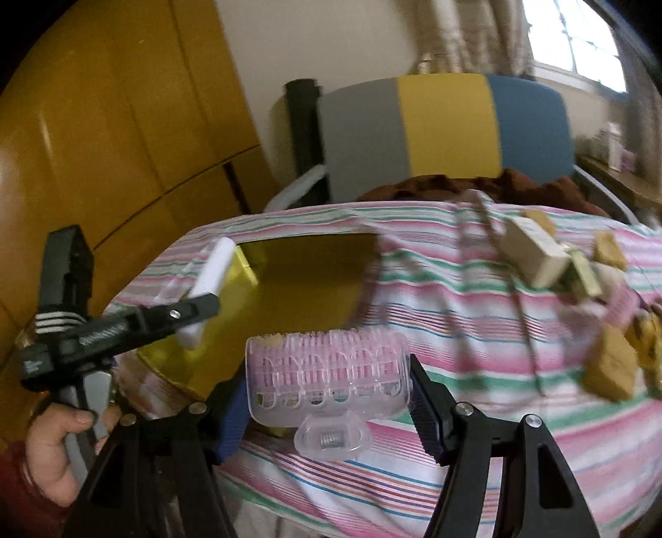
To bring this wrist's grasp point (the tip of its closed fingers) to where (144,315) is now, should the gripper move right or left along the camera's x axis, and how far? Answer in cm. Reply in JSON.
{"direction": "left", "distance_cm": 11.7}

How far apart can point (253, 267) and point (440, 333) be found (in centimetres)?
33.9

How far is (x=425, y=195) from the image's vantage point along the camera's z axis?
65.4 cm

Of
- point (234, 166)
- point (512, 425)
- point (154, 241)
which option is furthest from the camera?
point (234, 166)

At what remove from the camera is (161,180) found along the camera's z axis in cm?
79.2

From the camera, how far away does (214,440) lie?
0.06 m

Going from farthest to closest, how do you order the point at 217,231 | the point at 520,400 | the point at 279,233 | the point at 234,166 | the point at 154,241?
the point at 234,166
the point at 154,241
the point at 217,231
the point at 279,233
the point at 520,400

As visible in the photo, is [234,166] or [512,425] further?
[234,166]

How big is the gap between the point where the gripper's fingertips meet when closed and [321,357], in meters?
0.03

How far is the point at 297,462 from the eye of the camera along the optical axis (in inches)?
7.05

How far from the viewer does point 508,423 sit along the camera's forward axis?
0.207ft

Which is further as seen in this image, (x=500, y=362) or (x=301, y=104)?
(x=301, y=104)

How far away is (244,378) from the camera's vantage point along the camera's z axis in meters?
0.10

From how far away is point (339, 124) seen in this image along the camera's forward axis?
0.92m

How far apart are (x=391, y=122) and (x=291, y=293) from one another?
873 millimetres

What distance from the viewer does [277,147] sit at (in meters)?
1.33

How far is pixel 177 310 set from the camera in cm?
16.4

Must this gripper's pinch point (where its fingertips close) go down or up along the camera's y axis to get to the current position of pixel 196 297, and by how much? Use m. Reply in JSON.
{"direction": "up", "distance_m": 0.030}

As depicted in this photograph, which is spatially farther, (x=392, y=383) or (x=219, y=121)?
(x=219, y=121)

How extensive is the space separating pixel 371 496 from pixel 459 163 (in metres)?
1.03

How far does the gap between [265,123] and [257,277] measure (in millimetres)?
1283

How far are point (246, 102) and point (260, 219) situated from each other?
1.09m

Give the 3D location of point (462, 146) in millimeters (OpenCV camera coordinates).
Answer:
(507, -545, 759)

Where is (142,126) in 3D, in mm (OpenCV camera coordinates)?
(-732, -636, 632)

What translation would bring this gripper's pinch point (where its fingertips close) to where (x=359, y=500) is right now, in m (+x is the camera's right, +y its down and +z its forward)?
(0.022, 0.127, 0.016)

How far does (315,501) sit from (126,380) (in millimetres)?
364

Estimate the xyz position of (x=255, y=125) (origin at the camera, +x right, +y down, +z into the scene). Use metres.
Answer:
(-0.444, -0.989, 1.259)
